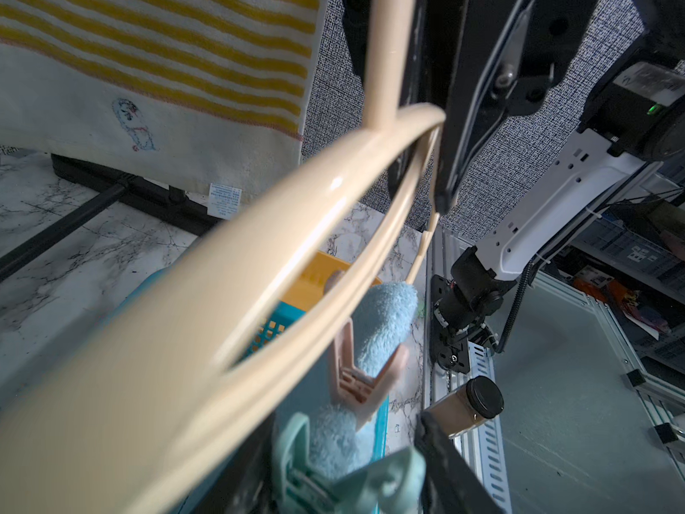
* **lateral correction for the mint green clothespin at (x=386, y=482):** 1 centimetre right
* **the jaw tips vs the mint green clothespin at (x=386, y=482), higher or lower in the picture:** higher
